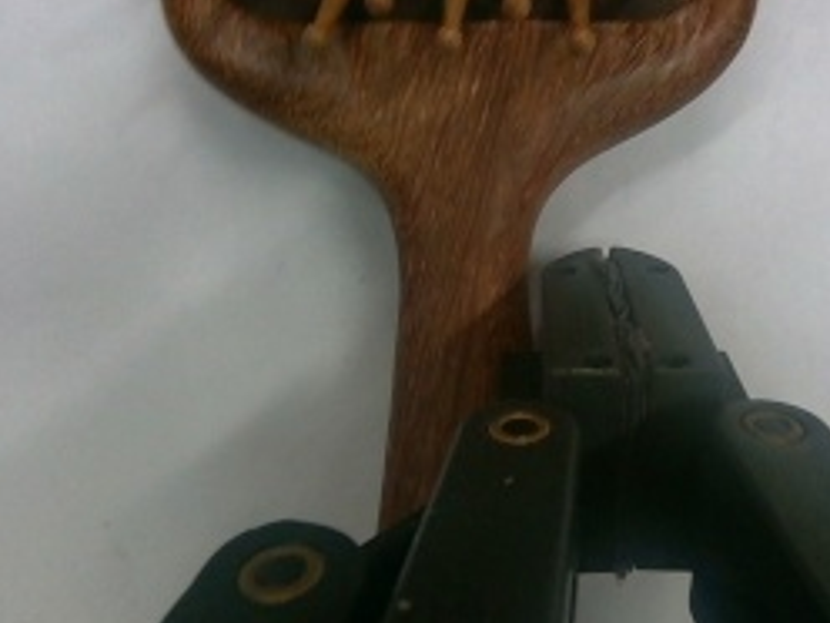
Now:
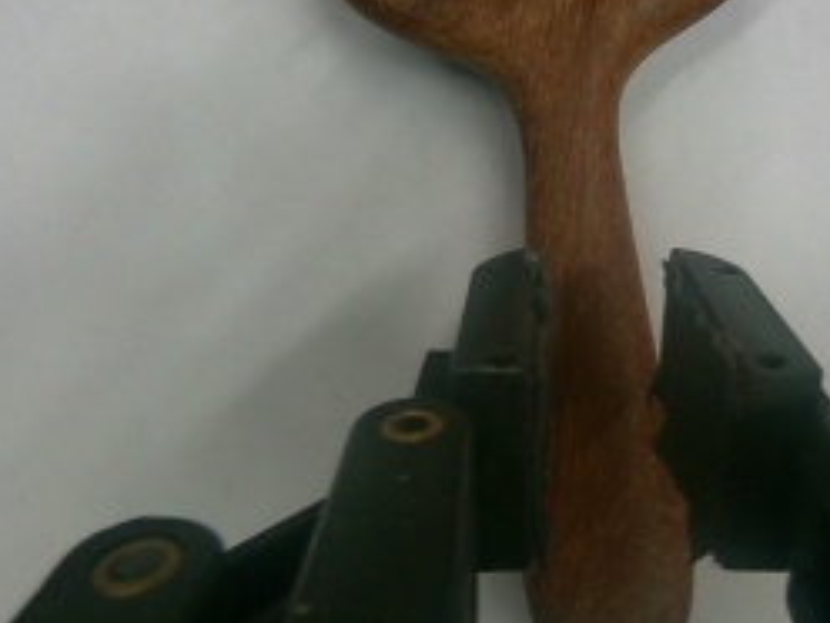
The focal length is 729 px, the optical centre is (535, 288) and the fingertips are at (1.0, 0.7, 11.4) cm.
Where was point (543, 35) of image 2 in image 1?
[436, 133]
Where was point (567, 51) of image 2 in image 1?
[465, 158]
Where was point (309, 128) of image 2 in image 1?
[139, 218]
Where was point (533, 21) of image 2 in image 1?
[425, 114]
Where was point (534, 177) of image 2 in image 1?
[408, 318]
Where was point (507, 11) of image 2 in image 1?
[391, 98]
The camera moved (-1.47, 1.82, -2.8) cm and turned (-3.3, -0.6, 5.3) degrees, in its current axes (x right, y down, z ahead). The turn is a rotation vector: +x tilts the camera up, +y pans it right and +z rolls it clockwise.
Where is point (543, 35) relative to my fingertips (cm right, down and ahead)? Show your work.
Match in image 1: (436, 133)
Lens distortion: small
Without the rotation = (436, 133) rotated by (3.3, 0.6, -5.3) degrees = (426, 98)
Disparity in x = 426 - 543 = -117 px
Pixels from centre = 426 - 535 = -109 px
Depth = (focal length * move right - pixels from centre * move ahead) / disparity = (729 * (-1.47) - (-109) * (-2.8)) / (-117) = (-1071.63 - 305.2) / (-117) = -1376.83 / (-117) = 11.8 cm
Right of the camera = (x - centre x) * depth / focal length = (543 - 535) * 11.8 / 729 = 0.1 cm
Down from the camera = (y - centre y) * depth / focal length = (35 - 288) * 11.8 / 729 = -4.1 cm
From the fingertips = (right, down, depth) - fingertips = (0.1, -4.1, 11.8) - (1.0, 0.7, 11.4) = (-0.9, -4.8, 0.4) cm
Between the fingers? no
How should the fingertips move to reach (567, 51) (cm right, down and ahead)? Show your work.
Match in image 1: (465, 158)
Lens distortion: small
Without the rotation = (465, 158) rotated by (3.3, 0.6, -5.3) degrees = (458, 121)
Disparity in x = 458 - 567 = -109 px
Pixels from centre = 458 - 535 = -77 px
Depth = (focal length * move right - pixels from centre * move ahead) / disparity = (729 * (-1.47) - (-77) * (-2.8)) / (-109) = (-1071.63 - 215.6) / (-109) = -1287.23 / (-109) = 11.8 cm
Right of the camera = (x - centre x) * depth / focal length = (567 - 535) * 11.8 / 729 = 0.5 cm
Down from the camera = (y - centre y) * depth / focal length = (51 - 288) * 11.8 / 729 = -3.8 cm
From the fingertips = (right, down, depth) - fingertips = (0.5, -3.8, 11.8) - (1.0, 0.7, 11.4) = (-0.5, -4.5, 0.4) cm
Between the fingers? no
